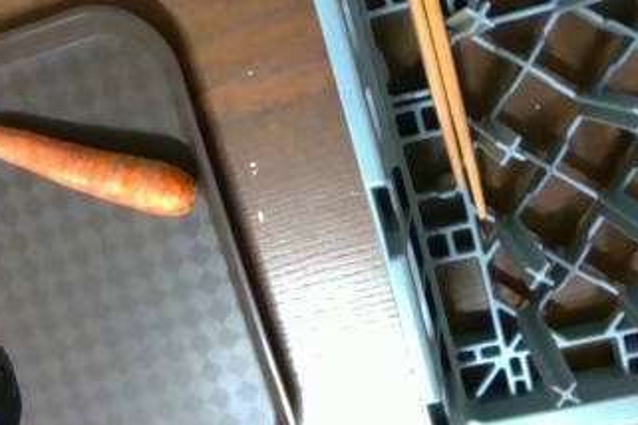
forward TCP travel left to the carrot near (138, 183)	9.4 inches
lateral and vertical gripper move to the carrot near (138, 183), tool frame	left 3.8 inches, down 3.3 inches
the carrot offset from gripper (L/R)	left 3.8 inches
